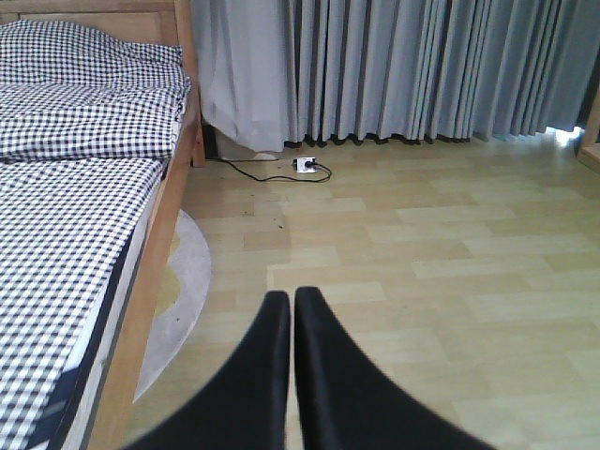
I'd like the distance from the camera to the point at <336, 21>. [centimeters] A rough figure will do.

The camera is 229cm from the point at <336, 21>.

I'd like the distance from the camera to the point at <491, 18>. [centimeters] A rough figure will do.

The camera is 234cm from the point at <491, 18>.

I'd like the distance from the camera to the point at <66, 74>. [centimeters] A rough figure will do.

The camera is 178cm from the point at <66, 74>.

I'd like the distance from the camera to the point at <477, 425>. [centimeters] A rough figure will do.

The camera is 113cm from the point at <477, 425>.

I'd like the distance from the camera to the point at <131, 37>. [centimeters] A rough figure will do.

The camera is 205cm from the point at <131, 37>.

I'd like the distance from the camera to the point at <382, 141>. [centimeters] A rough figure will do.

The camera is 271cm from the point at <382, 141>.

